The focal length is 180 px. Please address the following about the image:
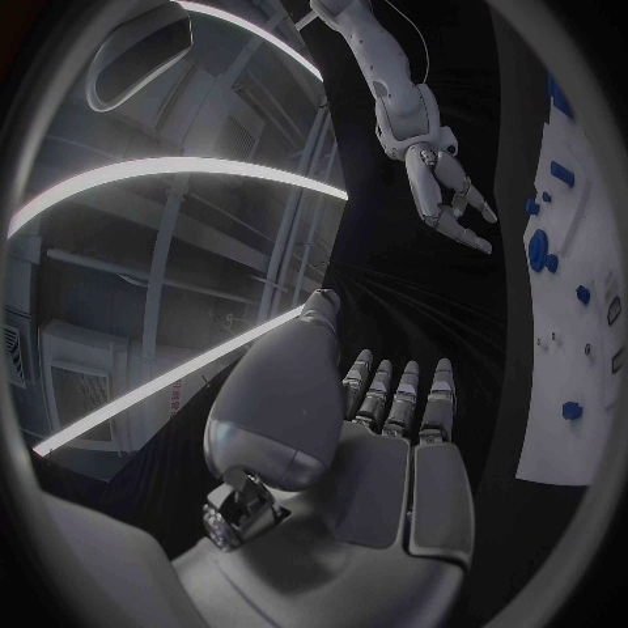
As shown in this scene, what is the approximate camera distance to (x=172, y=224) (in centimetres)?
138.0

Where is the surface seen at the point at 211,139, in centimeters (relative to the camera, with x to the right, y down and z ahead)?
(-131.6, -175.4, 154.8)

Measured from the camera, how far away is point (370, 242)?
135.2 cm

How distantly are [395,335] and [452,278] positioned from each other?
46.8 cm

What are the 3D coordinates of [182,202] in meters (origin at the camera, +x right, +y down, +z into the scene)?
(-1.556, -1.049, 1.533)

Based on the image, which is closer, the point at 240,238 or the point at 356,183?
the point at 356,183

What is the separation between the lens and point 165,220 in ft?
4.34

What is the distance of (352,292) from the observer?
133.5 cm

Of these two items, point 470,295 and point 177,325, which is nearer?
point 470,295

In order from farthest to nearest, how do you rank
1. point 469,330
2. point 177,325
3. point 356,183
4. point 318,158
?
point 318,158, point 177,325, point 356,183, point 469,330

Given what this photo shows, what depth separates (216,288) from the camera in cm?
208.8

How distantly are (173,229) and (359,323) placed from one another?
6.436 feet

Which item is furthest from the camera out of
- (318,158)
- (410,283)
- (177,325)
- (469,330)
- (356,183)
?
(318,158)

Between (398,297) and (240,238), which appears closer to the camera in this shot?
(398,297)

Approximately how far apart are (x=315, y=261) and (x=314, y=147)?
1.57 metres

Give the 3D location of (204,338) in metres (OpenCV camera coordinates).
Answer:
(-1.547, 0.249, 2.134)

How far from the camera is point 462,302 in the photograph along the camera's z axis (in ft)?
2.73

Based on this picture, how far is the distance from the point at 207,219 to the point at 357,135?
5.927 feet

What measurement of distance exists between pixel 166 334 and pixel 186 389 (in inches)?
24.95

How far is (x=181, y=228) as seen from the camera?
1.58m

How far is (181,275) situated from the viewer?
1.76m

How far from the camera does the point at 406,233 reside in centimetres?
113.9

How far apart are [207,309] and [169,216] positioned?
1.06m
